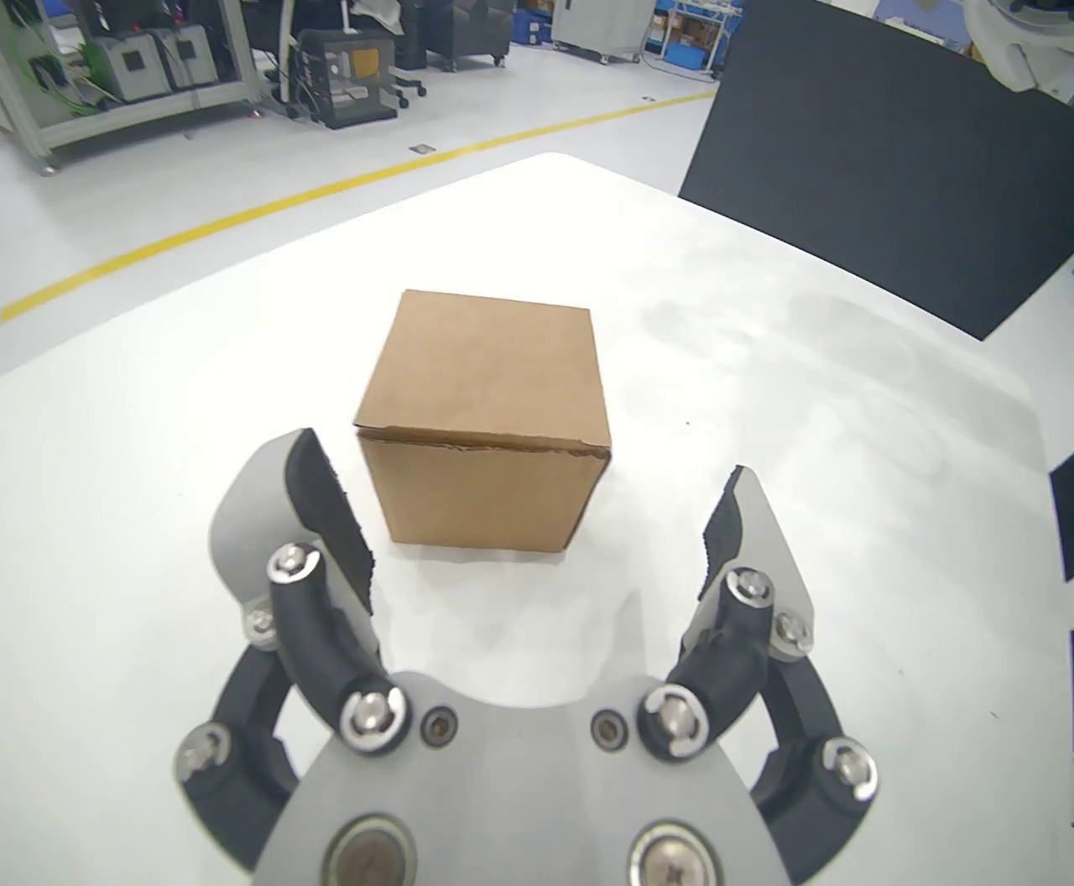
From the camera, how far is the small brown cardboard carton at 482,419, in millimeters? 130 millimeters
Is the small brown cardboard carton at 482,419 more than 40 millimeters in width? Yes
